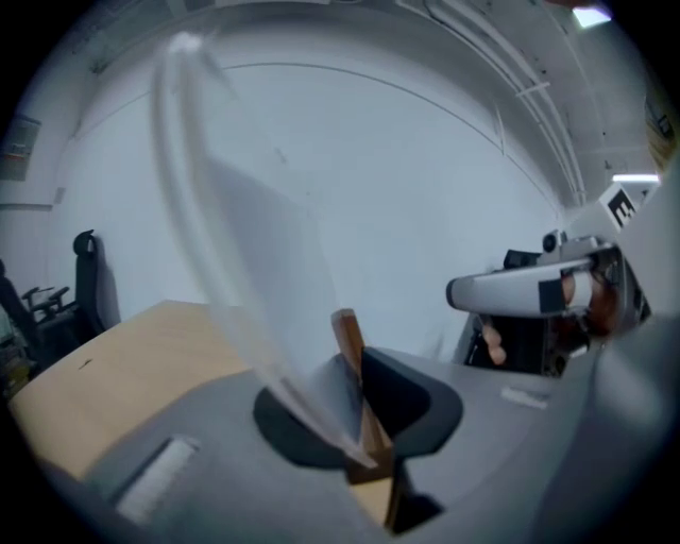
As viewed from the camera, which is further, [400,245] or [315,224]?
[400,245]

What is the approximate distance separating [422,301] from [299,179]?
0.939 m

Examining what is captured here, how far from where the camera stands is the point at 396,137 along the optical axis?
0.711 meters

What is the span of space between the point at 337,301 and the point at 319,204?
1.538 feet

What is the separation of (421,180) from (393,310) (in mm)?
757

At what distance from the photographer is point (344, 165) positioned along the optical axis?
2.247ft

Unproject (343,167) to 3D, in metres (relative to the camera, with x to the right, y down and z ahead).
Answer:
(-0.014, -0.486, 0.686)

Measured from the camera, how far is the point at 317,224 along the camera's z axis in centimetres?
70.8

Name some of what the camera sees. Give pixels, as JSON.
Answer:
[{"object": "card stand", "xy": [267, 299]}]

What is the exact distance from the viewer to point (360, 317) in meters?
0.827

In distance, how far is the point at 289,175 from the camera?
0.640 meters

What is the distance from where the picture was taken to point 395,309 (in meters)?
0.875

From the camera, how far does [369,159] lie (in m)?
0.705

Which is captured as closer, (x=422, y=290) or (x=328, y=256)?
(x=328, y=256)

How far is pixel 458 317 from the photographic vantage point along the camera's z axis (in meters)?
1.015

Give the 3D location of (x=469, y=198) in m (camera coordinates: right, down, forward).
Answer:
(0.836, -0.489, 0.888)

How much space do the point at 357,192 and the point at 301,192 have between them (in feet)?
0.862
